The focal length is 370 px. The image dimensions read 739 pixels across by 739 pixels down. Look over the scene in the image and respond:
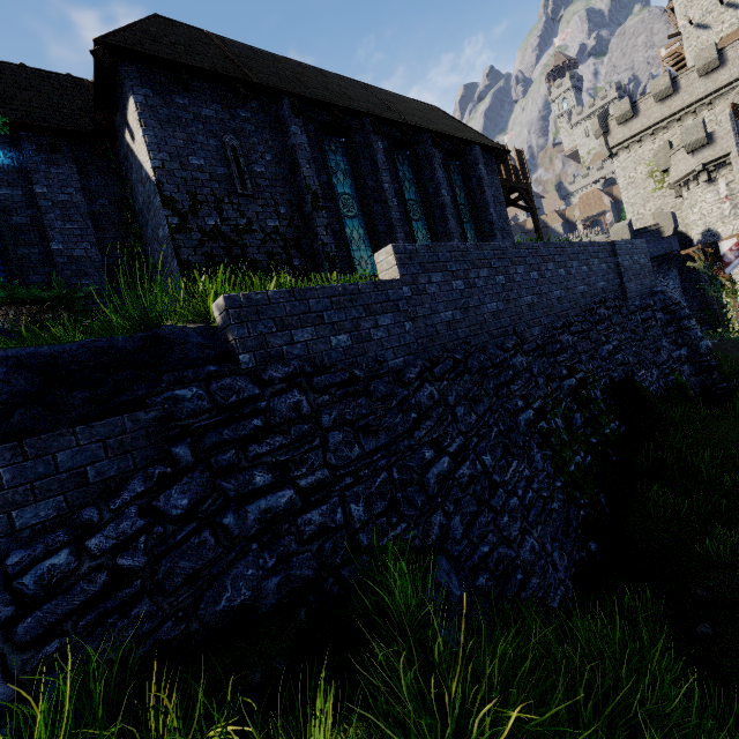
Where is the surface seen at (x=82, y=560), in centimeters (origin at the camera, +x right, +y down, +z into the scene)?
(-246, 164, 317)

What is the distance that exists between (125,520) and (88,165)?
11339mm

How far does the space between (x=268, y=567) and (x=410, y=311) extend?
431cm

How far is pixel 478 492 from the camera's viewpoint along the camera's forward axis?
6.02 m

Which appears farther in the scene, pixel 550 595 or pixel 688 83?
pixel 688 83

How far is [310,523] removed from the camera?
4.32 m

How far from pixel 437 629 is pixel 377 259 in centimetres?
557

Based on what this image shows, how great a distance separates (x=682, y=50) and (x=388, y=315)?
200 ft

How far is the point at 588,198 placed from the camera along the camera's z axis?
72750mm

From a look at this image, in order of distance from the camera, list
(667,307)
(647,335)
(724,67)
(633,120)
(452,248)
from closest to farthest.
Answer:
(452,248) → (647,335) → (667,307) → (724,67) → (633,120)

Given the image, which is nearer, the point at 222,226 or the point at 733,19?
the point at 222,226

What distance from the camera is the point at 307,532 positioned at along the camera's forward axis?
428cm

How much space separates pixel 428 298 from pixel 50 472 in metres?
5.61

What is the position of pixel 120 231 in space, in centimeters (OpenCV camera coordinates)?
(-710, -394, 1054)

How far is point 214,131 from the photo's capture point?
945 cm

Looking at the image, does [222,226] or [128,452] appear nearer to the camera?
[128,452]

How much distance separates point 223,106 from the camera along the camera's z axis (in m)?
9.70

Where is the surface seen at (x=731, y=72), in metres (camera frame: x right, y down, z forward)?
(28.95, -23.78, 29.55)

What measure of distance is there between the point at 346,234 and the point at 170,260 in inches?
204

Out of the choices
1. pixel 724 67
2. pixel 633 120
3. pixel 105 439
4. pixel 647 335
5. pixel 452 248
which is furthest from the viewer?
pixel 633 120

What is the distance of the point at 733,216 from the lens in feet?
95.4

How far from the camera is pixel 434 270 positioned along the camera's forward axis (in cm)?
684

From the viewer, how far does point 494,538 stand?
5.86m
